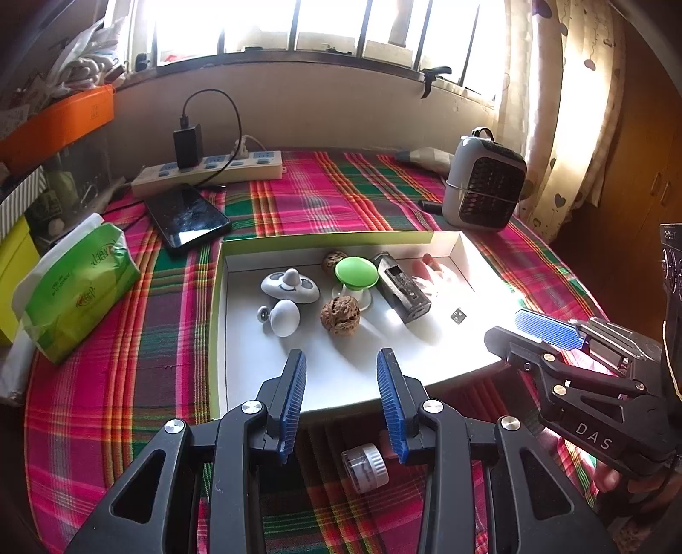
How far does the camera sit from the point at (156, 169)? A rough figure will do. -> Its depth is about 0.33 metres.
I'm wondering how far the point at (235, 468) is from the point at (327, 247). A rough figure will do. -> 0.20 metres or so.
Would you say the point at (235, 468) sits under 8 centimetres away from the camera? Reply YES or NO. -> YES
